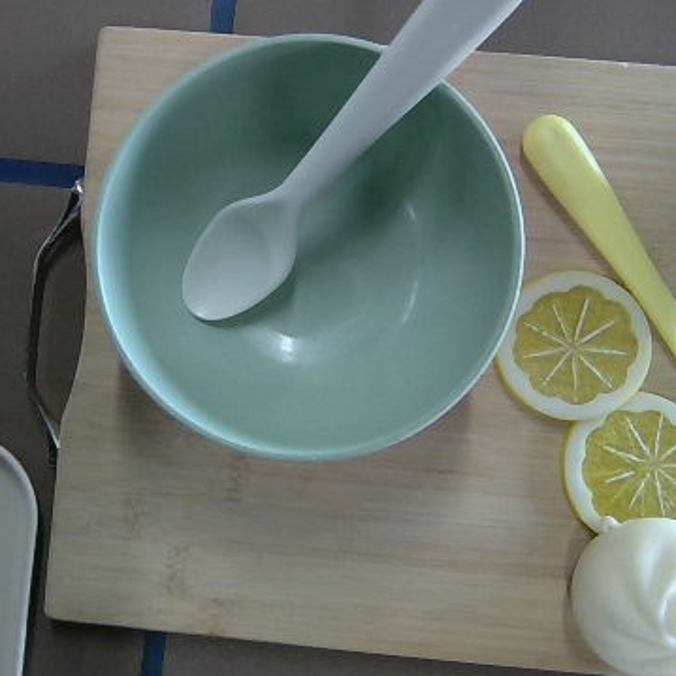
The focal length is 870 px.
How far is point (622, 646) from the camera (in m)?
0.314
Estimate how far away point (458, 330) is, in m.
0.286
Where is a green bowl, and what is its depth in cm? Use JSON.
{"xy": [390, 315], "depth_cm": 31.4}
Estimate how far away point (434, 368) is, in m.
0.286
